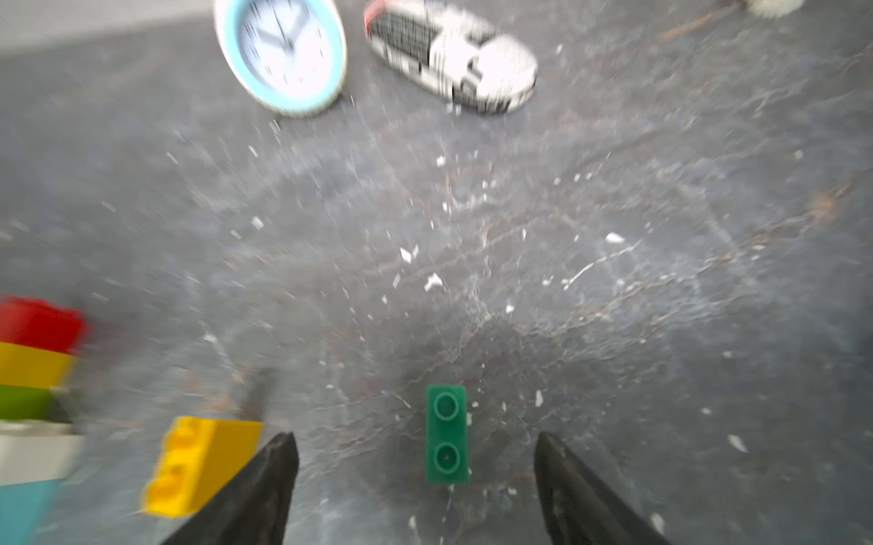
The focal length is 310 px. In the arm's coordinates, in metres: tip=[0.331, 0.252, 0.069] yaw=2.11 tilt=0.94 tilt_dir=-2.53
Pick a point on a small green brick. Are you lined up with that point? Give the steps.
Small green brick: pixel (447, 434)
Where the gripper would land, going straight down: (428, 446)
Offset right in the image ≈ 0.008 m
Offset up in the image ≈ 0.003 m
Image right, in the arm's axes = (cos(yaw), sin(yaw)) = (cos(2.11), sin(2.11)) = (-0.513, 0.858)
Image up, in the arm's axes = (-sin(yaw), cos(yaw)) = (-0.858, -0.513)
Move = offset right × image right + offset up × image up = 0.008 × (-0.513, 0.858) + 0.003 × (-0.858, -0.513) = (-0.007, 0.005) m
Goal = tip + move = (0.331, 0.252) + (-0.007, 0.005) = (0.324, 0.257) m
Distance to move = √((-0.007)² + 0.005²) = 0.009 m
Lined up (within 0.02 m)? 0.009 < 0.02, so yes
